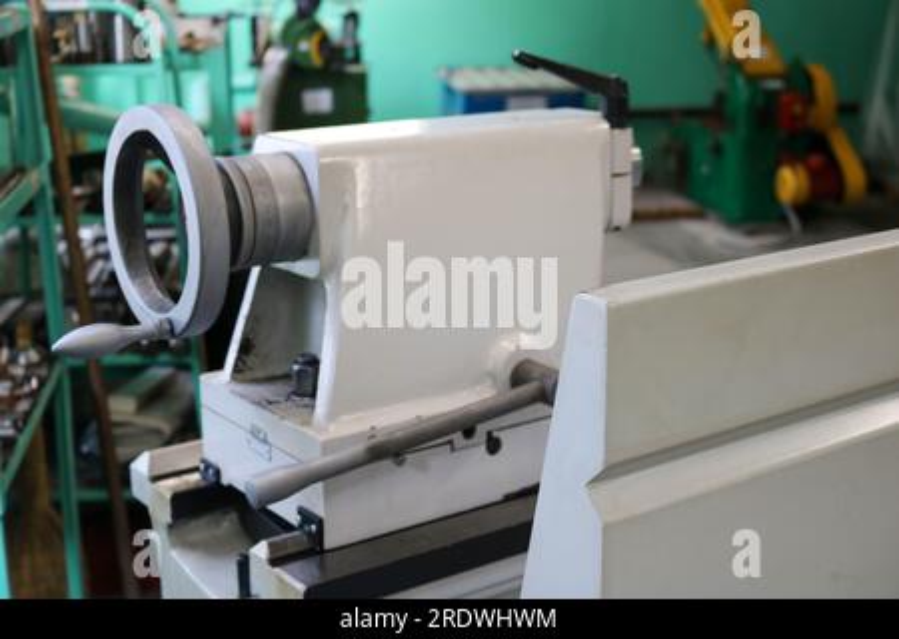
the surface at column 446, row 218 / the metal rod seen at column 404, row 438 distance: 0.2 metres.
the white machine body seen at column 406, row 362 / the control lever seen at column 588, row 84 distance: 0.3 metres.
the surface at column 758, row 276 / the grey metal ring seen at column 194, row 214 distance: 0.5 metres.
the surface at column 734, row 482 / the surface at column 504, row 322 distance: 0.4 metres.
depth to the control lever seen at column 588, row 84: 1.5 metres.
